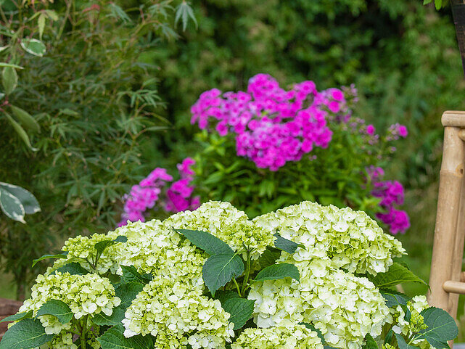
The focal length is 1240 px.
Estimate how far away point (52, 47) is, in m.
2.60
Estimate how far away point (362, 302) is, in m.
1.64
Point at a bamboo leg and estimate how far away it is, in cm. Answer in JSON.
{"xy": [442, 271], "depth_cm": 194.3}
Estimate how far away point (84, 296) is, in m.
1.62
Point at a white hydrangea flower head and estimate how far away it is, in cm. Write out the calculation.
Location: (334, 237)
Opposite edges: (258, 216), (403, 253)
Size in the image = √((403 - 258)² + (253 - 216)²) = 150 px
Physical size ≈ 20.9 cm
Depth = focal length × physical size / size in the image = 1240 × 20.9 / 150 = 172.8 cm
